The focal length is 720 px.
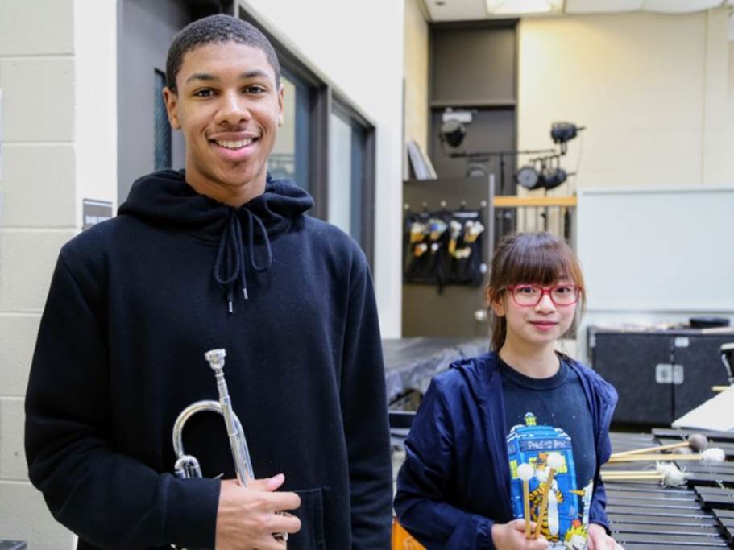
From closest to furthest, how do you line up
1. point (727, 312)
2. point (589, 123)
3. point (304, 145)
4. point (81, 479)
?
point (81, 479) < point (304, 145) < point (727, 312) < point (589, 123)

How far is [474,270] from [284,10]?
318cm

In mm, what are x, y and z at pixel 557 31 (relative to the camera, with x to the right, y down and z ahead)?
(2345, -2998, 8895)

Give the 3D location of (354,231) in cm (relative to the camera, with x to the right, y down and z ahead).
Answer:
(-10, -32, 532)

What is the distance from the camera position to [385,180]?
567 cm

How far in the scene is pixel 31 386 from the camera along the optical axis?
2.97ft

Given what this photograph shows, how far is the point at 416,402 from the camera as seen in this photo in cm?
381

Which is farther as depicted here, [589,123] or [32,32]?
[589,123]

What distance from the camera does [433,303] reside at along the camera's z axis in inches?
243

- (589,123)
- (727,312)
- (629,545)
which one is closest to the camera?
(629,545)

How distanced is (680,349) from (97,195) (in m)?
4.71

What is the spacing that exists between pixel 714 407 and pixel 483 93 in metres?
7.34

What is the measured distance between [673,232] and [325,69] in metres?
3.27

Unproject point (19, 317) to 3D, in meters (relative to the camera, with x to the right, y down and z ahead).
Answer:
(-0.77, 0.09, 1.59)

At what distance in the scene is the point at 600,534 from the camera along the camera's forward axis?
1353 millimetres

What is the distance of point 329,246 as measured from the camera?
1066 millimetres

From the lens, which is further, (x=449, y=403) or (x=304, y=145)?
(x=304, y=145)

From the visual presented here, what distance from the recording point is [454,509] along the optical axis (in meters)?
1.42

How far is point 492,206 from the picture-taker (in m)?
5.95

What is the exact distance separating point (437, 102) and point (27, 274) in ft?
26.3

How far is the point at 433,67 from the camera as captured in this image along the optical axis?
9187 millimetres

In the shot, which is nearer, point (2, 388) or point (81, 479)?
point (81, 479)

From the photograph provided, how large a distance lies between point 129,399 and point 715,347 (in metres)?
5.21
